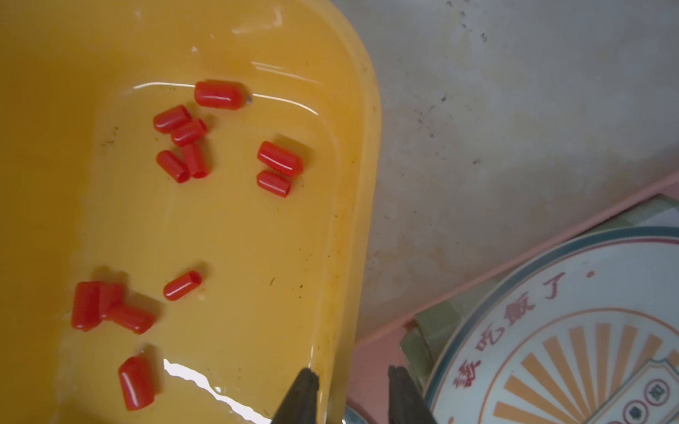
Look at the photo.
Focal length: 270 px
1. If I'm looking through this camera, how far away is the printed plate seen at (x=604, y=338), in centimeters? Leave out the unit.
12.9
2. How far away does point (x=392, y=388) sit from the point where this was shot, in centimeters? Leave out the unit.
8.4
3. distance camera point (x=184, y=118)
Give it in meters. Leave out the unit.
0.162
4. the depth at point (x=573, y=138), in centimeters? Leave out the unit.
15.8
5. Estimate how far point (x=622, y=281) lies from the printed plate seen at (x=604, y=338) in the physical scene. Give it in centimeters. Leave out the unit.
2.9
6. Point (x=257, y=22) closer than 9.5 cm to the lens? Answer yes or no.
no
